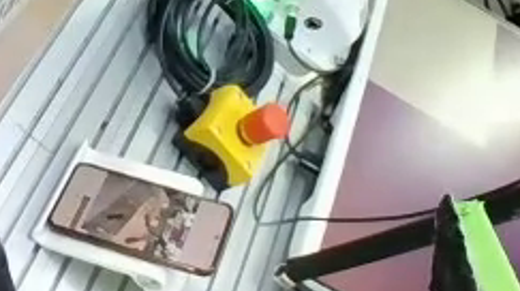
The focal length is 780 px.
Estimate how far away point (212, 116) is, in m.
0.77
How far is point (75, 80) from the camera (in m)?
0.74
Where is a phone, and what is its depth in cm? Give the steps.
Position in the image: (129, 215)
Edges: (61, 195), (226, 243)
Apparent size = √((226 − 61)² + (243 − 195)²) = 172 px
Physical size ≈ 14.7 cm
Depth = focal length × physical size / apparent size = 780 × 14.7 / 172 = 66.7 cm
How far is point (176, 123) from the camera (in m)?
0.81
